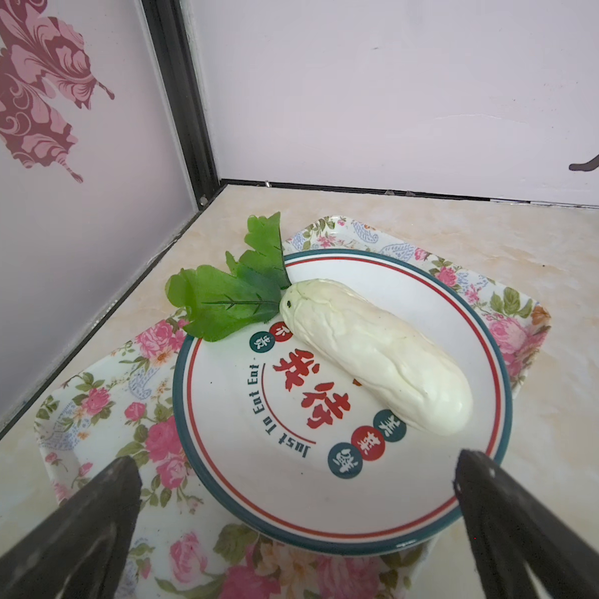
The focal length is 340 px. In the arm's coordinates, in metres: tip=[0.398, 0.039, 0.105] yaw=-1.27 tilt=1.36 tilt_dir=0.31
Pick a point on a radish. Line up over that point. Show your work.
Radish: pixel (375, 358)
Where the gripper would land: (305, 573)
Offset right in the image: about 0.041 m
Offset up in the image: about 0.073 m
Image right, in the arm's axes = (cos(yaw), sin(yaw)) = (cos(-1.27), sin(-1.27)) = (0.296, -0.955)
Image up, in the arm's axes = (-sin(yaw), cos(yaw)) = (0.955, 0.296)
Move = offset right * image right + offset up * image up = 0.041 * (0.296, -0.955) + 0.073 * (0.955, 0.296) = (0.082, -0.018) m
New position = tip + move = (0.398, 0.039) + (0.082, -0.018) = (0.480, 0.021) m
Length of the move = sqrt(0.082^2 + (-0.018)^2) = 0.084 m
Lined up before the move (within 0.02 m)? 0.084 >= 0.02, so no
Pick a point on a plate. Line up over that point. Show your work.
Plate: pixel (505, 415)
Where the gripper would land: (305, 573)
Offset right in the image: about 0.108 m
Offset up in the image: about 0.054 m
Image right, in the arm's axes = (cos(yaw), sin(yaw)) = (cos(-1.27), sin(-1.27)) = (0.296, -0.955)
Image up, in the arm's axes = (-sin(yaw), cos(yaw)) = (0.955, 0.296)
Move = offset right * image right + offset up * image up = 0.108 * (0.296, -0.955) + 0.054 * (0.955, 0.296) = (0.084, -0.087) m
New position = tip + move = (0.398, 0.039) + (0.084, -0.087) = (0.482, -0.048) m
Length of the move = sqrt(0.084^2 + (-0.087)^2) = 0.121 m
Lined up before the move (within 0.02 m)? 0.121 >= 0.02, so no
